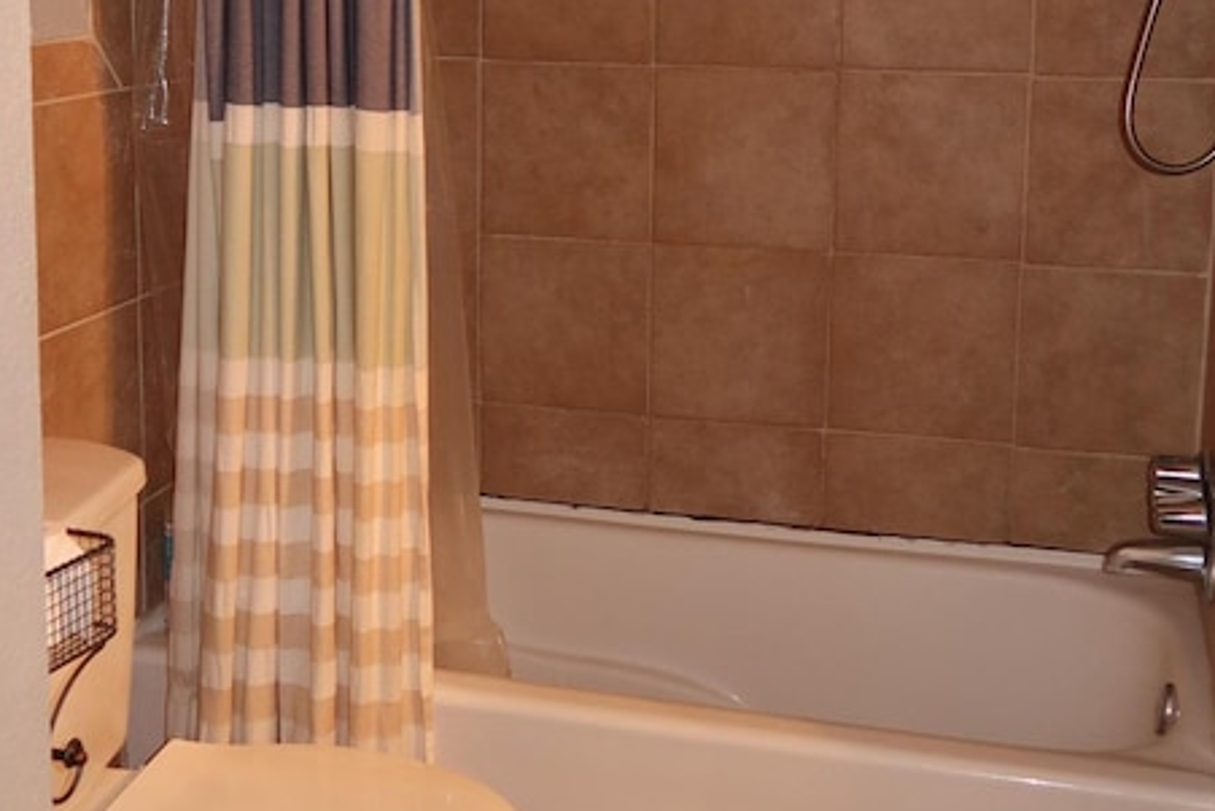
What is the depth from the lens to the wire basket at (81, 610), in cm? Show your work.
Opposite edges: (81, 528), (81, 667)
Physical size across the view: about 14.8 cm
Size in the image = 667 - 528 = 139 px
Focal length: about 1850 px
Depth = focal length * physical size / size in the image = 1850 * 14.8 / 139 = 197.0 cm
